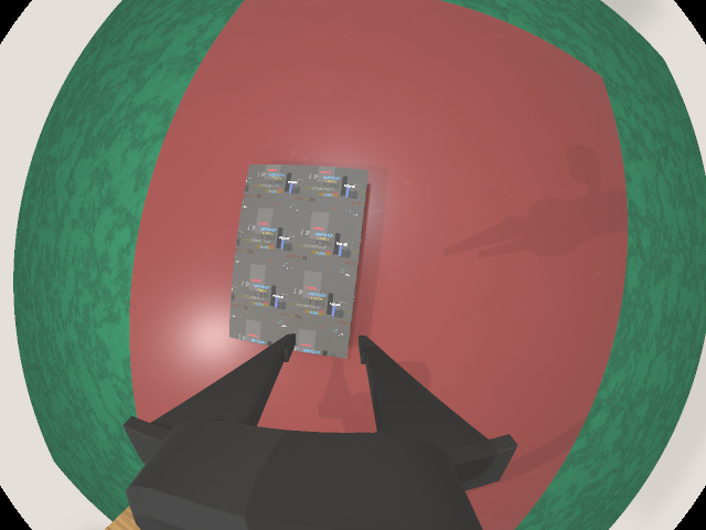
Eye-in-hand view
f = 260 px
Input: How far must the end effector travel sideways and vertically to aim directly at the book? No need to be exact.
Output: left 4 cm; up 4 cm
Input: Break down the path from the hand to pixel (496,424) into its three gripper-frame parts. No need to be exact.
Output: right 22 cm; down 19 cm; forward 10 cm
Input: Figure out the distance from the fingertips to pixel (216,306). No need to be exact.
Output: 22 cm
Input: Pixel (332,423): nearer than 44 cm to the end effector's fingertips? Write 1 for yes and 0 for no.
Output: 1
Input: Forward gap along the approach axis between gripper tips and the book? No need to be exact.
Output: 12 cm
